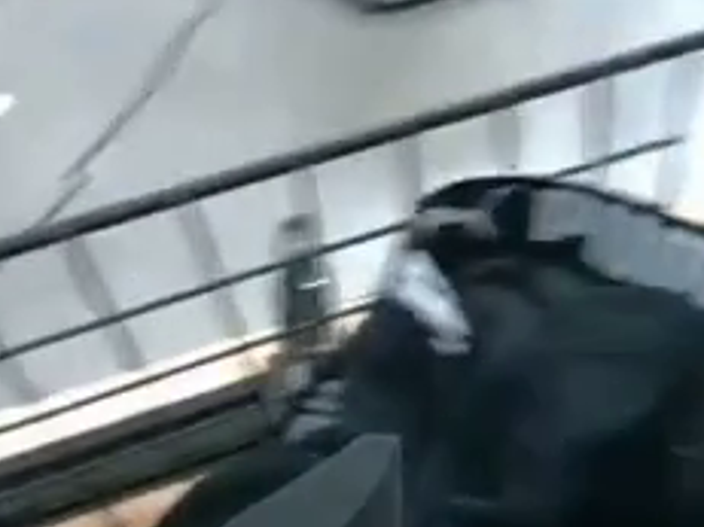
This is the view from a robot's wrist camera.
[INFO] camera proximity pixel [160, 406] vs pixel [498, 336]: pixel [498, 336]
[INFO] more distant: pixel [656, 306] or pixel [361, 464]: pixel [656, 306]
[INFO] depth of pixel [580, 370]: 25 cm
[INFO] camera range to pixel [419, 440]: 26 cm
